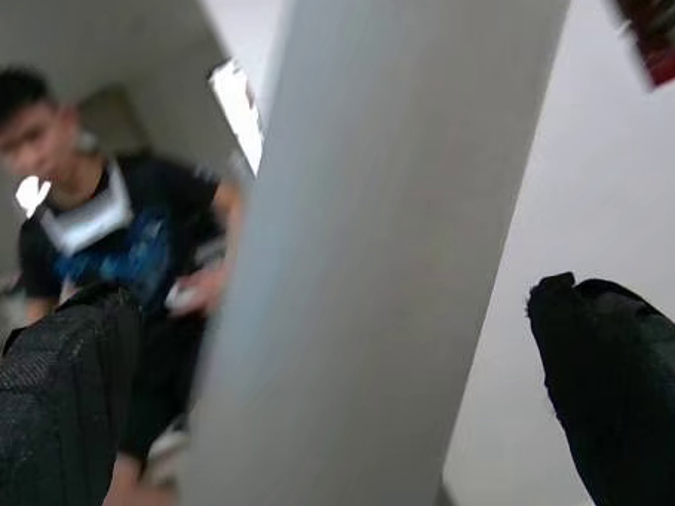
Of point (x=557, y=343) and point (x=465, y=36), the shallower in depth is point (x=465, y=36).
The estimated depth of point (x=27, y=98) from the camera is 0.971 m.
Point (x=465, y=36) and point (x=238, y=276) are 0.043 m apart.
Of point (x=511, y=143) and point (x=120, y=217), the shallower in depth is point (x=511, y=143).
